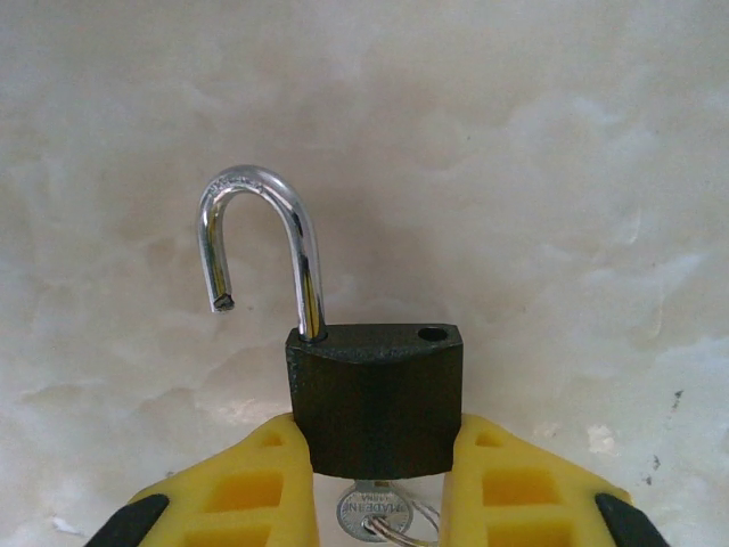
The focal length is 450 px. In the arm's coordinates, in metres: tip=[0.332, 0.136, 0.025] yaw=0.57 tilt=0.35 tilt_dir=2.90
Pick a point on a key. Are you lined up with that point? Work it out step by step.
Key: pixel (374, 513)
Spot straight below the gripper: (383, 411)
Gap right in the picture ≈ 0.000 m
Gap up in the picture ≈ -0.020 m
Picture right, in the arm's axes = (cos(yaw), sin(yaw)) = (cos(0.57), sin(0.57)) = (0.842, 0.540)
Picture up, in the arm's axes = (-sin(yaw), cos(yaw)) = (-0.540, 0.842)
Move = gap right × picture right + gap up × picture up = 0.000 × (0.842, 0.540) + (-0.020) × (-0.540, 0.842) = (0.011, -0.017) m
Goal = tip + move = (0.332, 0.136) + (0.011, -0.017) = (0.343, 0.119) m
Distance to move = √(0.011² + (-0.017)²) = 0.02025 m
Lined up (within 0.02 m)? 0.02025 ≥ 0.02, so no
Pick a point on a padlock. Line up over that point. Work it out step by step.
Padlock: pixel (374, 399)
Spot straight below the gripper: (383, 411)
Gap right in the picture ≈ 0.003 m
Gap up in the picture ≈ 0.016 m
Picture right, in the arm's axes = (cos(yaw), sin(yaw)) = (cos(0.57), sin(0.57)) = (0.842, 0.540)
Picture up, in the arm's axes = (-sin(yaw), cos(yaw)) = (-0.540, 0.842)
Move = gap right × picture right + gap up × picture up = 0.003 × (0.842, 0.540) + 0.016 × (-0.540, 0.842) = (-0.006, 0.015) m
Goal = tip + move = (0.332, 0.136) + (-0.006, 0.015) = (0.326, 0.151) m
Distance to move = √((-0.006)² + 0.015²) = 0.016 m
Lined up before moving (within 0.02 m)? 0.016 < 0.02, so yes
